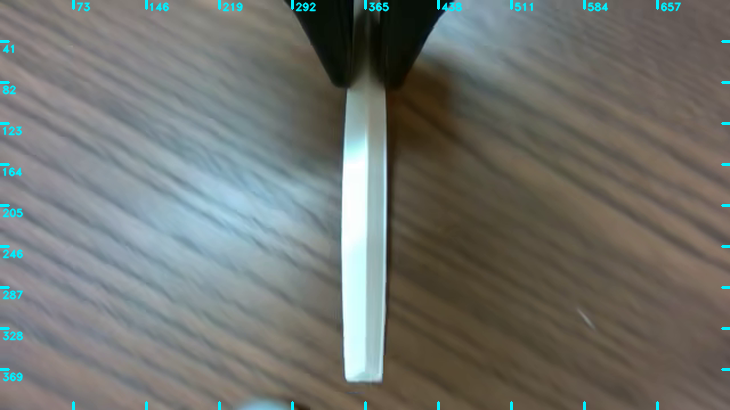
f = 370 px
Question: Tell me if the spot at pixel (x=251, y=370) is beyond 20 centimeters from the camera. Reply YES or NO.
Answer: NO.

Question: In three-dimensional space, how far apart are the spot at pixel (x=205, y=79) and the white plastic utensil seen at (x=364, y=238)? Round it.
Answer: 6 centimeters.

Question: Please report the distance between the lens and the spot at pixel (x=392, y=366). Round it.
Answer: 9 centimeters.

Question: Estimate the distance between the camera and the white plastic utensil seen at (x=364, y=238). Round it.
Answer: 9 centimeters.

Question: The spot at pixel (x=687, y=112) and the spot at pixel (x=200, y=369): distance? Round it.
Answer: 14 centimeters.

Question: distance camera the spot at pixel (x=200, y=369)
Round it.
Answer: 9 centimeters.

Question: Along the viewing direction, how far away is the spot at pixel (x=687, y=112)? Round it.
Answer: 10 centimeters.

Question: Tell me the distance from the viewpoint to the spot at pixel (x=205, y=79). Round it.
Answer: 10 centimeters.

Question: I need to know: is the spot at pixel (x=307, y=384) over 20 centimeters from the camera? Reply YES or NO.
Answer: NO.

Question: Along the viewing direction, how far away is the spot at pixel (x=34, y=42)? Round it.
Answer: 10 centimeters.

